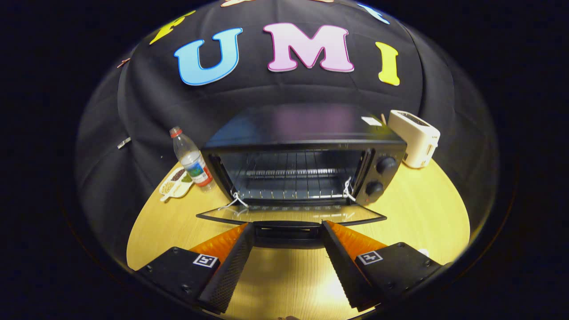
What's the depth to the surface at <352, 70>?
About 45.5 centimetres from the camera.
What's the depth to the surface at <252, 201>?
About 29.7 centimetres from the camera.
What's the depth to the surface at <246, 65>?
About 44.6 centimetres from the camera.
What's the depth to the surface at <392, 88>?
About 49.7 centimetres from the camera.
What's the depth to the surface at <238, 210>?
About 31.3 centimetres from the camera.
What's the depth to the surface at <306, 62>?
About 44.6 centimetres from the camera.
